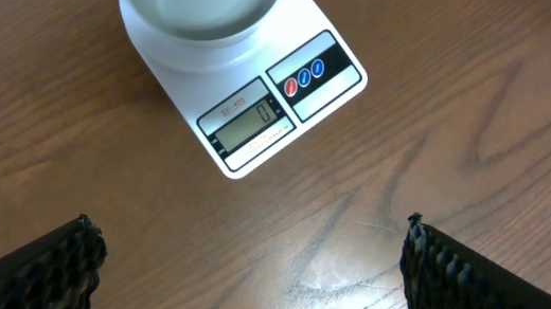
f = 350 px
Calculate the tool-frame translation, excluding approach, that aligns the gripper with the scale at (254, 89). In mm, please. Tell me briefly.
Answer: You'd move 1 mm left and 34 mm down.
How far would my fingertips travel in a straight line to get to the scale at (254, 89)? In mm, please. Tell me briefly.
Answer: Distance is 209 mm.
